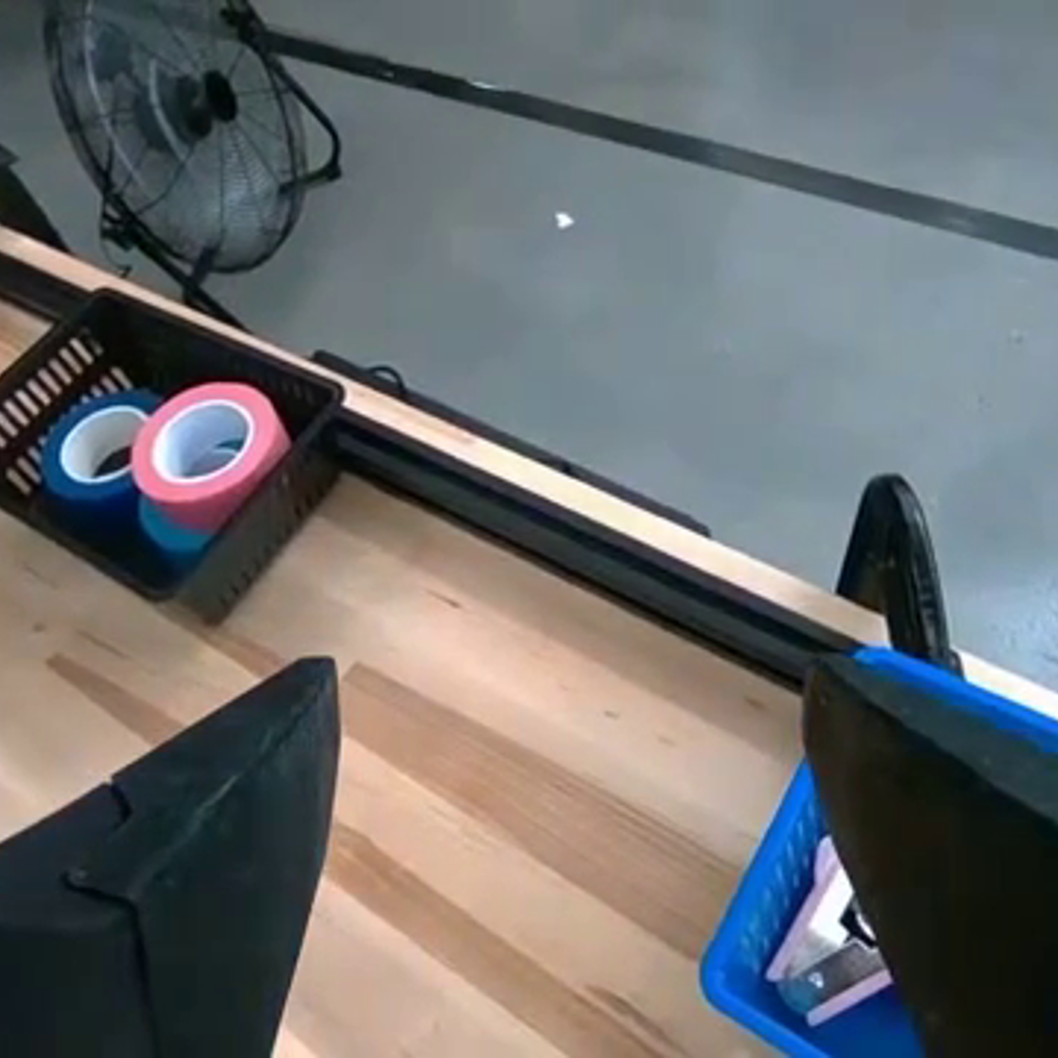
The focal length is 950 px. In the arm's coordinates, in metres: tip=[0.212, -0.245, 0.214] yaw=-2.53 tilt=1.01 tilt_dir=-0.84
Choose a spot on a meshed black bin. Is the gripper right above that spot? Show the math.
Meshed black bin: at (22, 398)
Going straight down, the gripper lands at: (669, 1028)
Error right in the image ≈ -0.261 m
Error up in the image ≈ 0.251 m
Image right, in the arm's axes = (cos(yaw), sin(yaw)) = (cos(-2.53), sin(-2.53)) = (-0.819, -0.574)
Image up, in the arm's axes = (-sin(yaw), cos(yaw)) = (0.574, -0.819)
Move = error right × image right + error up × image up = -0.261 × (-0.819, -0.574) + 0.251 × (0.574, -0.819) = (0.358, -0.056) m
Goal = tip + move = (0.212, -0.245) + (0.358, -0.056) = (0.570, -0.301) m
Distance to move = √(0.358² + (-0.056)²) = 0.362 m
Lined up (within 0.02 m)? 0.362 ≥ 0.02, so no
